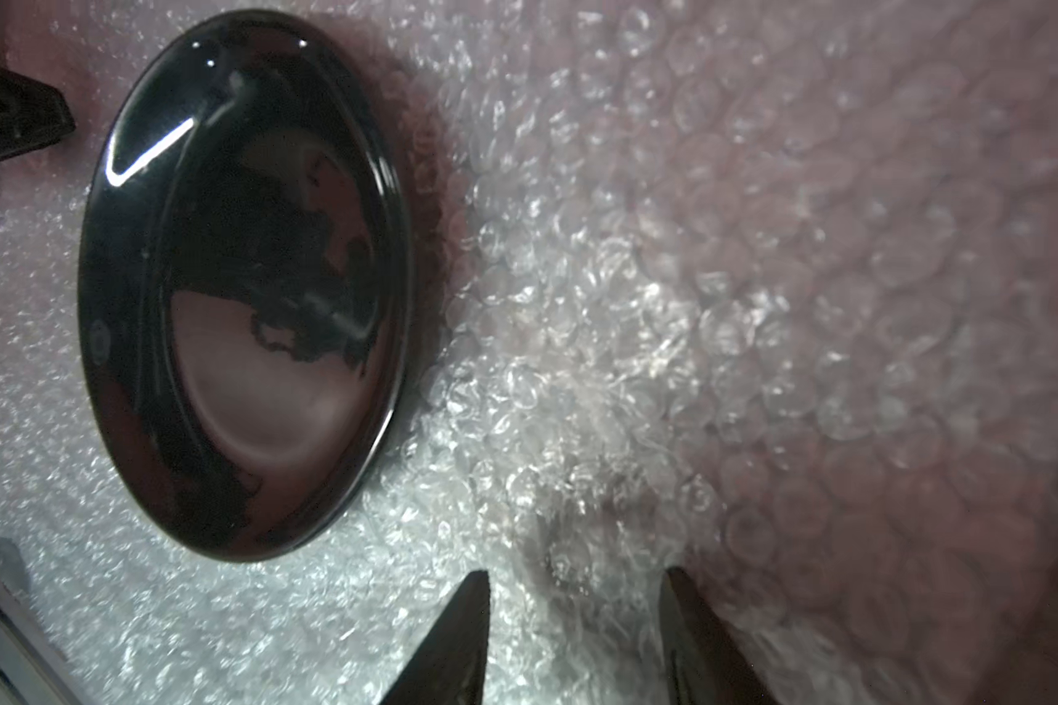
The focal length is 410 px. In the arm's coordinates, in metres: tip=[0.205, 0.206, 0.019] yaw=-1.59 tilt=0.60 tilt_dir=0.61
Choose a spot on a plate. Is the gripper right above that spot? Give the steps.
Plate: pixel (241, 281)
Spot straight below the gripper: (585, 579)
Error right in the picture ≈ -0.119 m
Error up in the picture ≈ 0.077 m
Picture right, in the arm's axes = (cos(yaw), sin(yaw)) = (cos(-1.59), sin(-1.59)) = (-0.019, -1.000)
Picture up, in the arm's axes = (-sin(yaw), cos(yaw)) = (1.000, -0.019)
Move = error right · picture right + error up · picture up = -0.119 · (-0.019, -1.000) + 0.077 · (1.000, -0.019) = (0.079, 0.118) m
New position = tip + move = (0.205, 0.206) + (0.079, 0.118) = (0.284, 0.324) m
Length of the move = √(0.079² + 0.118²) = 0.142 m
Lined up (within 0.02 m)? 0.142 ≥ 0.02, so no
